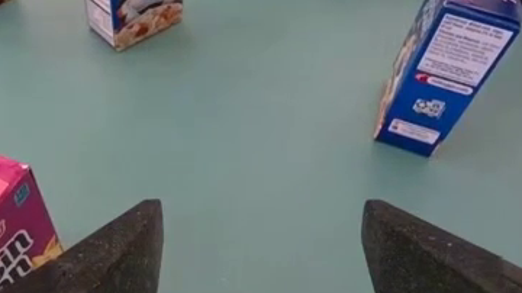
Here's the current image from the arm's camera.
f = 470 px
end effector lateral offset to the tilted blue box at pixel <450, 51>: 124mm to the right
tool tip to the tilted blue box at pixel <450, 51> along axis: 180mm
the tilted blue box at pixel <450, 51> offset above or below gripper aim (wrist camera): 9mm up
